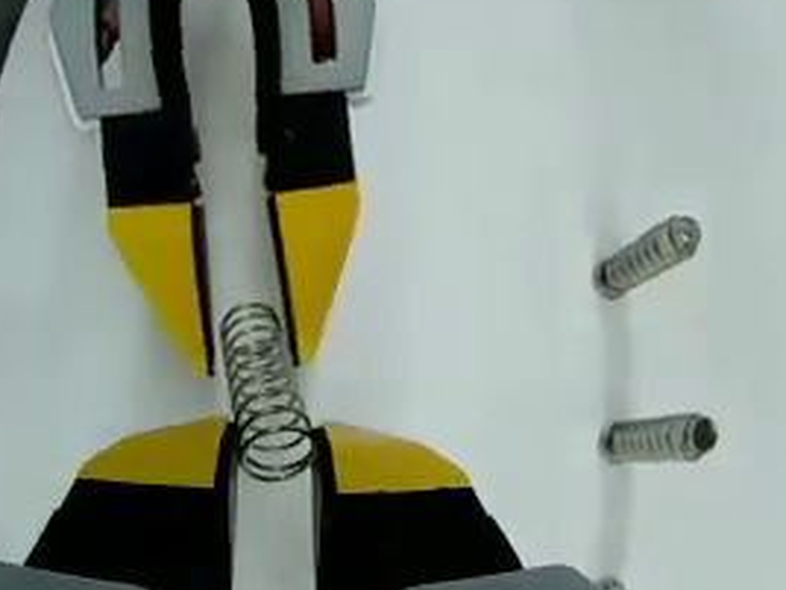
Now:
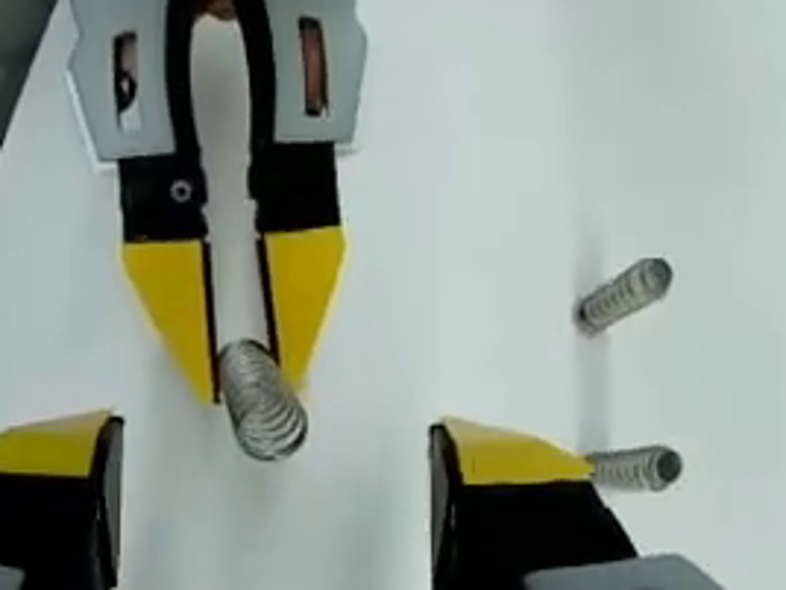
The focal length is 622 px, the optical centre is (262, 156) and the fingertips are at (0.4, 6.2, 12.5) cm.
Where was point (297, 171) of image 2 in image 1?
[304, 124]
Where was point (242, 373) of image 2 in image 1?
[244, 341]
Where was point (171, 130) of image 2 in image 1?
[156, 85]
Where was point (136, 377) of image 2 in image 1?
[130, 350]
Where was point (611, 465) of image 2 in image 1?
[633, 434]
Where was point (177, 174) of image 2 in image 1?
[165, 132]
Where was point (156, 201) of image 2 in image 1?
[143, 161]
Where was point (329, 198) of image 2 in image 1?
[342, 150]
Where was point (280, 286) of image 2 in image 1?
[291, 245]
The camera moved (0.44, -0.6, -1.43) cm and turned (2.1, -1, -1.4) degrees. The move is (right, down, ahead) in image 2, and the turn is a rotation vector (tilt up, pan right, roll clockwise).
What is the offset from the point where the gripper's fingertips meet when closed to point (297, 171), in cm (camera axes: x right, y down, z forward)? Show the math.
Same point in image 1: (304, 124)
Lens distortion: small
Corrected for the turn = (304, 124) rotated by (-2.1, 1, 1.4) degrees = (315, 148)
Shift in y = 148 - 171 = -23 px
Pixels from centre = 148 - 156 = -8 px
Depth = (focal length × move down - pixels from centre × move ahead) / shift = (622 × (-0.6) - (-8) × (-1.43)) / (-23) = (-373.2 - 11.44) / (-23) = -384.64 / (-23) = 16.7 cm
Right of the camera = (x - centre x) × depth / focal length = (297 - 262) × 16.7 / 622 = 0.9 cm
Down from the camera = (y - centre y) × depth / focal length = (171 - 156) × 16.7 / 622 = 0.4 cm
Offset = (right, down, depth) - fingertips = (0.9, 0.4, 16.7) - (0.4, 6.2, 12.5) = (0.5, -5.8, 4.2) cm
Would closing now pinch that exact spot? no
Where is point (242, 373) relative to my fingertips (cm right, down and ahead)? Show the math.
Same point in image 1: (244, 341)
Lens distortion: small
Corrected for the turn = (244, 341) rotated by (-2.1, 1, 1.4) degrees = (250, 366)
Shift in x = 250 - 242 = 8 px, too small to triangulate
Estimated depth ≈ 14.2 cm
Right of the camera ≈ -0.5 cm
Down from the camera ≈ 5.2 cm
Offset = (right, down, depth) - fingertips = (-0.5, 5.2, 14.2) - (0.4, 6.2, 12.5) = (-0.9, -1.0, 1.7) cm
Would closing now pinch that exact spot? no
